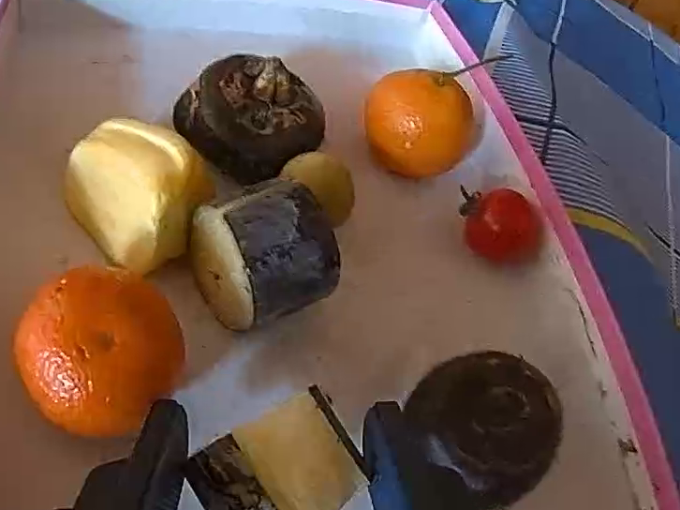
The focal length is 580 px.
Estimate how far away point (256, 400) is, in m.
0.150
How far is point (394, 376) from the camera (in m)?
0.163
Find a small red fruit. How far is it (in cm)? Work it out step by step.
Position in the image: (503, 226)
Opposite edges: (501, 187), (501, 262)
Size in the image = 262 - 187 = 75 px
Physical size ≈ 2.5 cm
Distance from the camera = focal length × physical size / size in the image = 580 × 2.5 / 75 = 19.3 cm
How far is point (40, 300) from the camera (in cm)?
11.8
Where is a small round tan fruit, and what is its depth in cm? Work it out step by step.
Position in the image: (326, 175)
Opposite edges: (298, 155), (352, 208)
Size in the image = √((352 - 298)² + (208 - 155)²) = 76 px
Physical size ≈ 2.4 cm
Distance from the camera = focal length × physical size / size in the image = 580 × 2.4 / 76 = 18.3 cm
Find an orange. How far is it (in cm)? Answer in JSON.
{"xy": [97, 345], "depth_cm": 11.5}
